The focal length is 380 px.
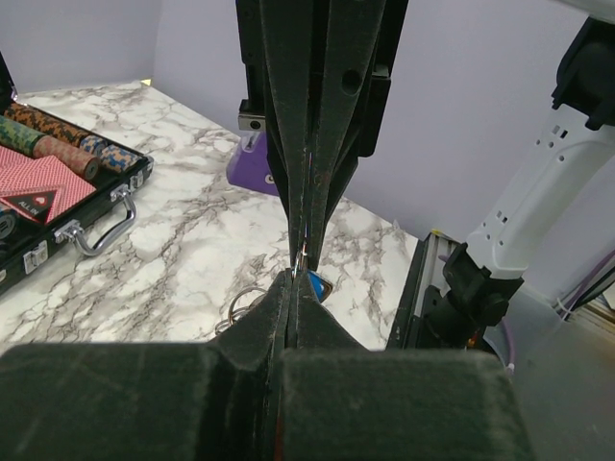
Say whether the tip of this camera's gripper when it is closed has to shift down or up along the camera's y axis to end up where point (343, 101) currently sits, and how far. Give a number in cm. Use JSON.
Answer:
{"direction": "up", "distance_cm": 7.2}

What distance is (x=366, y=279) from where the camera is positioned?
1.940ft

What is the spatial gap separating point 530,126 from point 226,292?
591 mm

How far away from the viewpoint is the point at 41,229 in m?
0.38

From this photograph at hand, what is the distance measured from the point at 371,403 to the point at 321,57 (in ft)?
0.48

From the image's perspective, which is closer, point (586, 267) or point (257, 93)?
point (257, 93)

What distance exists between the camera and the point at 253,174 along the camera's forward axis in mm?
653

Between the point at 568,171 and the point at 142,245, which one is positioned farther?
the point at 142,245

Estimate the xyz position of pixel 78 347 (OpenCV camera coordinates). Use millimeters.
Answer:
(-21, 10, 34)

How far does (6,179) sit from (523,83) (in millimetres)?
765

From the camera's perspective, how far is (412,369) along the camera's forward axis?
3.2 cm

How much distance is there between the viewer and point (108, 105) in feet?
2.33

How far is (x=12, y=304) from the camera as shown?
1.141ft

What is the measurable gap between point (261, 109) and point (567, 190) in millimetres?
335

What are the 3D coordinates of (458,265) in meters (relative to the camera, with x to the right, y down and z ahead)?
(0.192, 0.039, 0.484)

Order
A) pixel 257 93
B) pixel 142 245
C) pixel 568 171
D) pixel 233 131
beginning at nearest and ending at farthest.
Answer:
pixel 257 93, pixel 568 171, pixel 142 245, pixel 233 131

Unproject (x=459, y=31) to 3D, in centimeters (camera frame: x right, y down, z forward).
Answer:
(25.5, -34.7, 63.4)

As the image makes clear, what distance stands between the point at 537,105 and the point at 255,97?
0.62 m

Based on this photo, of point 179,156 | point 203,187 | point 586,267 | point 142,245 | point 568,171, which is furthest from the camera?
point 586,267

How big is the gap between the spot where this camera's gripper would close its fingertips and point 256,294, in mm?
340

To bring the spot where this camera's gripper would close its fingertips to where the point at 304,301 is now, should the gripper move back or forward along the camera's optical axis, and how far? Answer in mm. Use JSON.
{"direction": "back", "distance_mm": 38}

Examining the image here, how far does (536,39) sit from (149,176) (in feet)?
2.13

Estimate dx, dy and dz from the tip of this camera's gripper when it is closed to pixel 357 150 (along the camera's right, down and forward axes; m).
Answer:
(0.032, -0.065, 0.055)

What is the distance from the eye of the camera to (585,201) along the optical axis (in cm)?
66.1

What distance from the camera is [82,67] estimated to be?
712 mm

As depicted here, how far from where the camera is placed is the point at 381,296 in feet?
1.89

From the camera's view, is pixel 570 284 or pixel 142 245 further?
pixel 570 284
